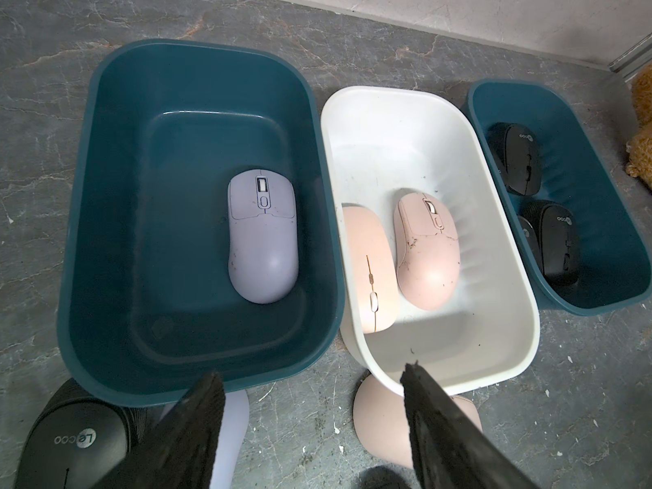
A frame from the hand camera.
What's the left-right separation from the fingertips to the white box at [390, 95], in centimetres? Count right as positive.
7.3
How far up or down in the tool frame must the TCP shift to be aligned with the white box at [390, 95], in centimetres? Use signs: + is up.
8.0
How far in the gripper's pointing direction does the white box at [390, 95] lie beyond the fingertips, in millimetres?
231
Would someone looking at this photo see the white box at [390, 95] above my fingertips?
yes
